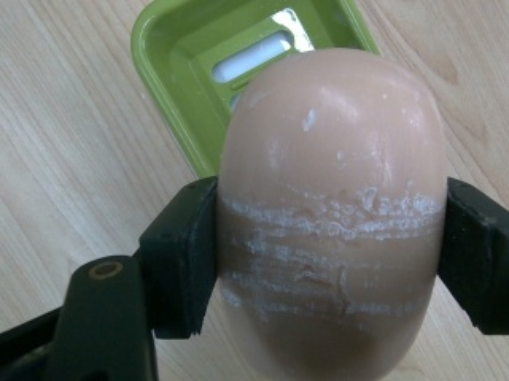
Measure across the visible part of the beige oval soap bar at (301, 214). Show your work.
True size ≈ 5.6 cm
Edges: (218, 214), (442, 214)
Apparent size = 442 - 218 = 224 px
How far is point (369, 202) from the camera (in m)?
0.08
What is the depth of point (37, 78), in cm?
16.7
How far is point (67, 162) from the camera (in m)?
0.17
